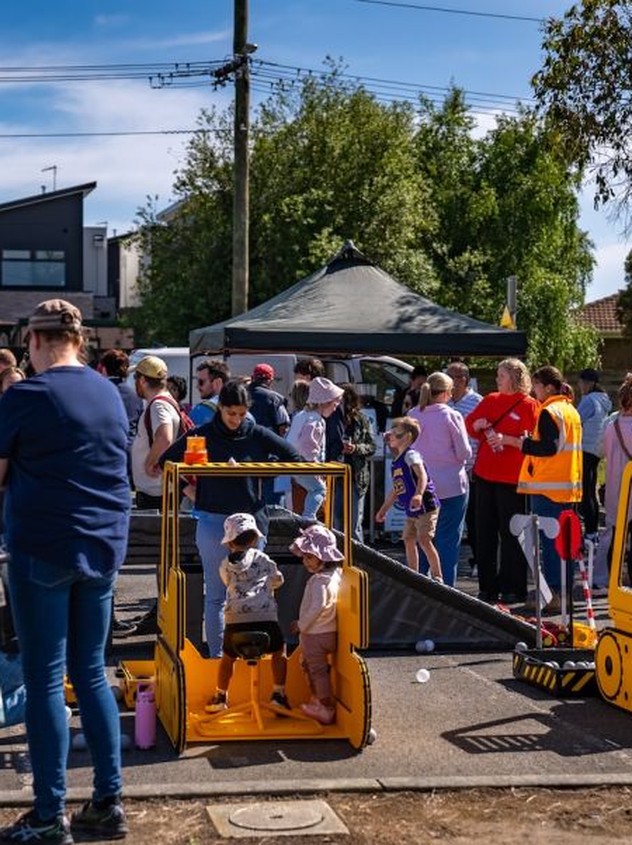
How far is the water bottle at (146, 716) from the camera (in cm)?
718.0
